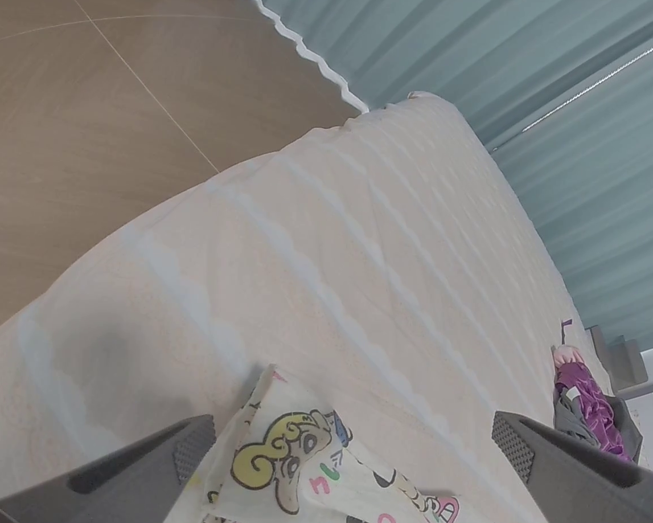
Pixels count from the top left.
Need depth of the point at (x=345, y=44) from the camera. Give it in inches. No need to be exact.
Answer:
about 52 in
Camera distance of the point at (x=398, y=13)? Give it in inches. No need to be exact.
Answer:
about 44 in
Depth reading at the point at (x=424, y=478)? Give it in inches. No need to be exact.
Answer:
about 7 in
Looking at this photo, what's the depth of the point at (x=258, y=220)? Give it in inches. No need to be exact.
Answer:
about 8 in
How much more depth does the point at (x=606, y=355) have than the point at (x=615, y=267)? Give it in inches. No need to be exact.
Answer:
about 7 in
